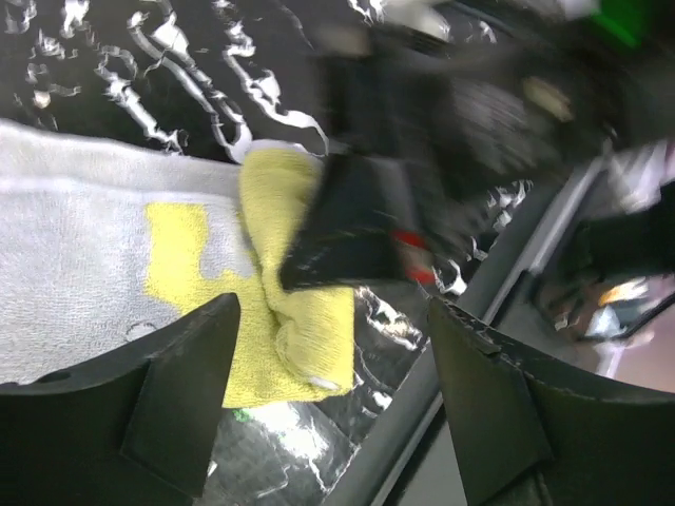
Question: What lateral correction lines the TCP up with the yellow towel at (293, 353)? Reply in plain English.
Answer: I'd say 0.021 m to the left.

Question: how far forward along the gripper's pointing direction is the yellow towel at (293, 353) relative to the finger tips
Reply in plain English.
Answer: Estimated 0.013 m.

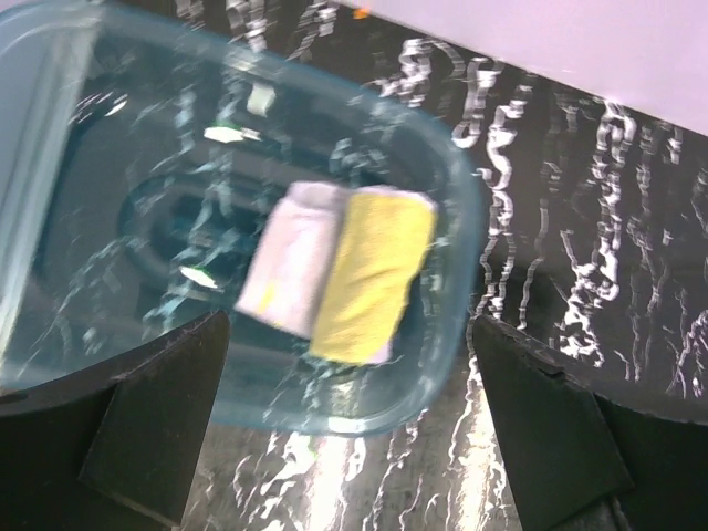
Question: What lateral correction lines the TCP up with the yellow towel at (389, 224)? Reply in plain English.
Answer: I'd say 0.027 m to the right.

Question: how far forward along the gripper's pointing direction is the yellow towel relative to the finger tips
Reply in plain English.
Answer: Estimated 0.156 m.

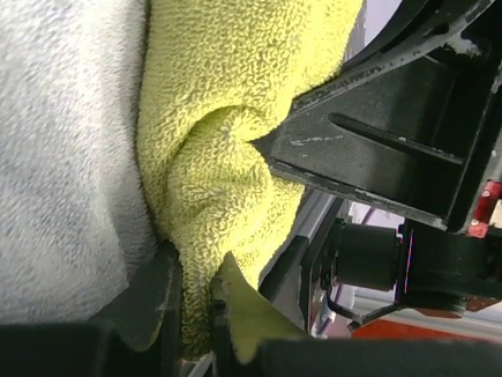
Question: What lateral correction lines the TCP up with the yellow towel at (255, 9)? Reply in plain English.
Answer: I'd say 0.016 m to the right.

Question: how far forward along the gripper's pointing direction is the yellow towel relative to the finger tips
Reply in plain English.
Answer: Estimated 0.038 m.

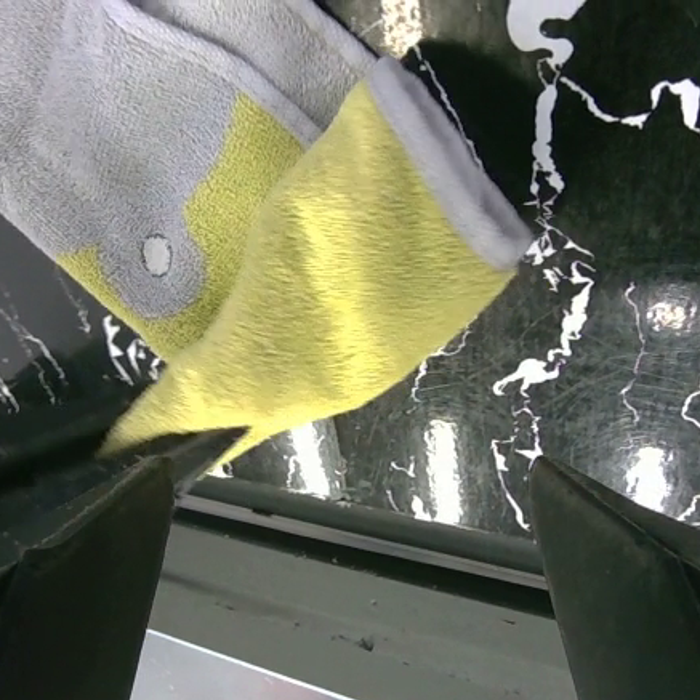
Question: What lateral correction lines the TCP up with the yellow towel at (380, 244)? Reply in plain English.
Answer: I'd say 0.007 m to the right.

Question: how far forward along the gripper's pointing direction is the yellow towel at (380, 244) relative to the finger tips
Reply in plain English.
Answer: Estimated 0.041 m.

